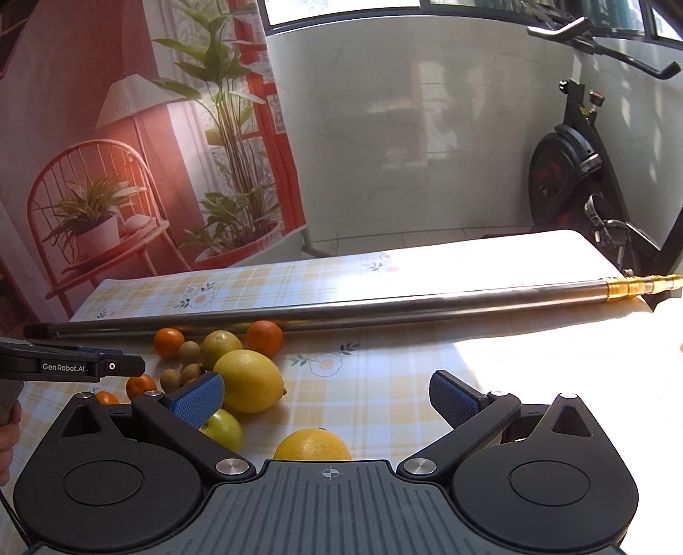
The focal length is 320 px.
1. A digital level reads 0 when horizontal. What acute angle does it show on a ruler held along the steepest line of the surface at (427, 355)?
0°
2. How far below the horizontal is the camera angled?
34°
